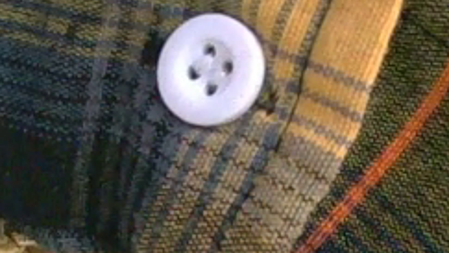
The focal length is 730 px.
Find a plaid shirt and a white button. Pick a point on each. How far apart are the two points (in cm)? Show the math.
Plaid shirt: pixel (446, 168), depth: about 8.1 cm
White button: pixel (211, 58), depth: about 7.5 cm
Difference across the image: about 2.9 cm
Depth difference = 8.1 - 7.5 = 0.6 cm
Total distance = sqrt(difference across the image^2 + depth difference^2) = sqrt(2.9^2 + 0.6^2) = 3.0 cm
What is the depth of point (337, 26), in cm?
7.1
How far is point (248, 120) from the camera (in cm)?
7.4
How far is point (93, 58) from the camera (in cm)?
8.2
